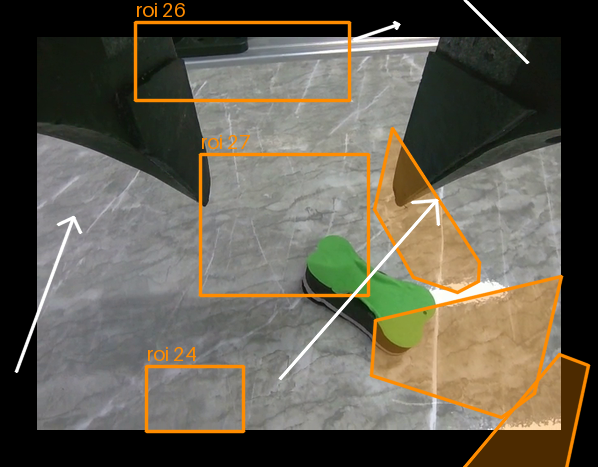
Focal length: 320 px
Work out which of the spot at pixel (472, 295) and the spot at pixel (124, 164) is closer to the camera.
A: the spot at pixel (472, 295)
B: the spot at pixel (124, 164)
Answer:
A
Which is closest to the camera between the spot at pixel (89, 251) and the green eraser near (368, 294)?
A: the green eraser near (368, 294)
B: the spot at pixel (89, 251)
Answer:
A
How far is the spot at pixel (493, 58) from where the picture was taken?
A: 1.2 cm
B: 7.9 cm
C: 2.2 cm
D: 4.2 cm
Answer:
B
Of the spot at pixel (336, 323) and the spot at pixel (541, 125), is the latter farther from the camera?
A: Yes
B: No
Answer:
B
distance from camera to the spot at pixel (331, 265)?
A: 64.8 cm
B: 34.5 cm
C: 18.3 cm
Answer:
C
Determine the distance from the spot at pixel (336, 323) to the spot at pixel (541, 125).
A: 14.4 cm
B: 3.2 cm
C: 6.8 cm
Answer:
A
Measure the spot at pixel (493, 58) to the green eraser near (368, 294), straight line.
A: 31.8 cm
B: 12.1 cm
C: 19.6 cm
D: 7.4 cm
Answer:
B
